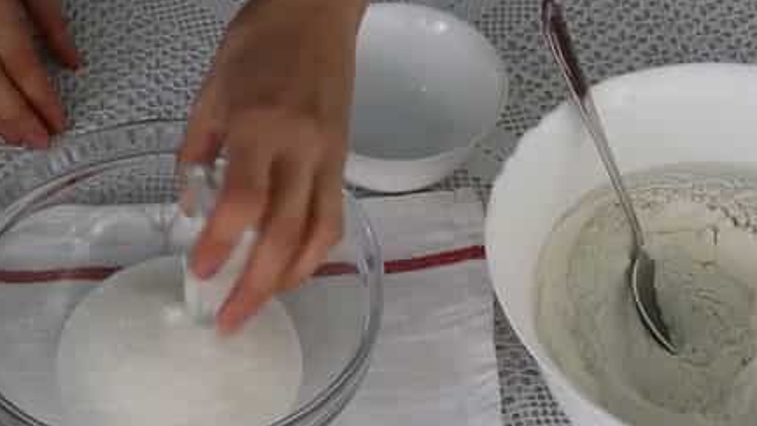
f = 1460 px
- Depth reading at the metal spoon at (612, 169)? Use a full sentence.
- In camera coordinates, the metal spoon at (612, 169) has a depth of 755 mm.
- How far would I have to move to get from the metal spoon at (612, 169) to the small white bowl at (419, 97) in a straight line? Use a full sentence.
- From the metal spoon at (612, 169) to the small white bowl at (419, 97) it is 153 mm.
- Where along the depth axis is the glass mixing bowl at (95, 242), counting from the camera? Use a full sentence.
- From the lens, the glass mixing bowl at (95, 242) is about 827 mm away.
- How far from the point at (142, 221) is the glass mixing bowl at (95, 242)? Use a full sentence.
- A string stretched from the glass mixing bowl at (95, 242) to the point at (142, 221) would measure 30 mm.
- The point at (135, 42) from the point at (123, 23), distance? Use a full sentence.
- The direct distance between the point at (135, 42) and the point at (123, 23) works out to 20 mm.
